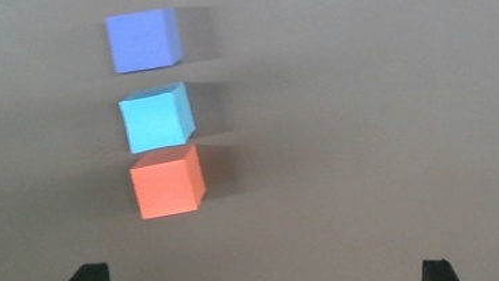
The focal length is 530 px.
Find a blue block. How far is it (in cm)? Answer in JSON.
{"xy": [145, 38], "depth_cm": 55.3}
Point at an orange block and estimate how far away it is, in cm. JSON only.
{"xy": [167, 175], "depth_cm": 58.1}
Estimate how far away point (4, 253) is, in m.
0.659
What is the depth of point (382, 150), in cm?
64.2
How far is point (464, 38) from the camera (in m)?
0.618
